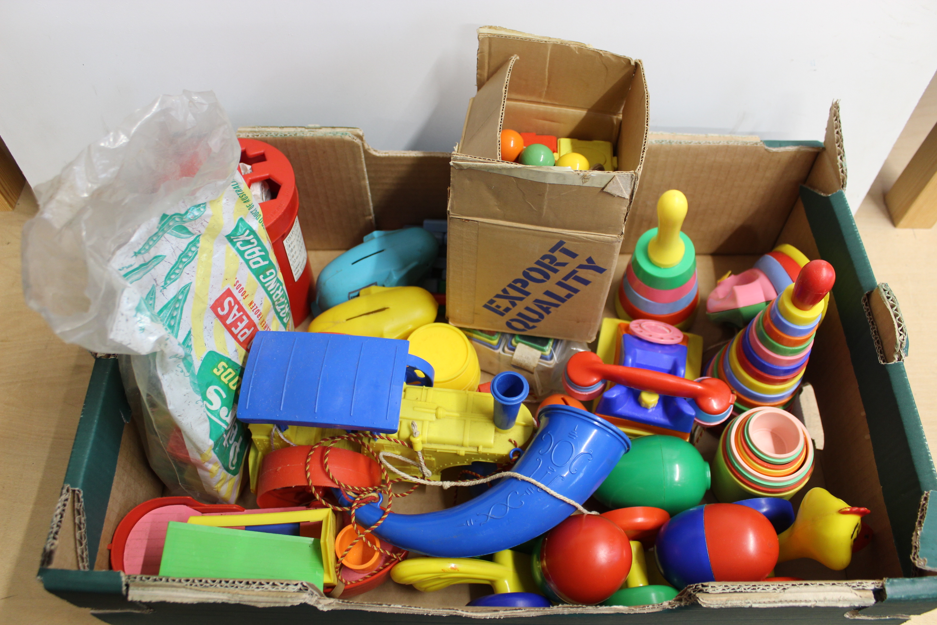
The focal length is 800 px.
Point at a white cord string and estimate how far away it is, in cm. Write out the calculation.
Pixel: (466, 483)
Endpoints: (377, 456), (597, 513)
Size in pixels = sqrt((597 - 377)^2 + (513 - 456)^2) = 227 px
Actual size ≈ 17.1 cm
Distance from the camera = focal length * actual size / size in pixels = 800 * 17.1 / 227 = 60.3 cm
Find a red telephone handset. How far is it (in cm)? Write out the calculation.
Pixel: (651, 381)
Endpoints: (567, 370), (734, 402)
Size in pixels = sqrt((734 - 567)^2 + (402 - 370)^2) = 170 px
Actual size ≈ 12.6 cm
Distance from the camera = focal length * actual size / size in pixels = 800 * 12.6 / 170 = 59.3 cm
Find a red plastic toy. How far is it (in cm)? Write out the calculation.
Pixel: (281, 221)
Endpoints: (259, 140), (306, 317)
Size in pixels = sqrt((306 - 259)^2 + (317 - 140)^2) = 183 px
Actual size ≈ 15.0 cm
Distance from the camera = focal length * actual size / size in pixels = 800 * 15.0 / 183 = 65.6 cm
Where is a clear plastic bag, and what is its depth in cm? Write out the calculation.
Pixel: (163, 280)
Endpoints: (132, 114), (205, 500)
Size in pixels = sqrt((205 - 132)^2 + (500 - 114)^2) = 393 px
Actual size ≈ 25.2 cm
Distance from the camera = focal length * actual size / size in pixels = 800 * 25.2 / 393 = 51.3 cm
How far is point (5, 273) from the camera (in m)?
0.744
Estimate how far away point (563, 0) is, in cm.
63.6
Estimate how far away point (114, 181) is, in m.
0.479
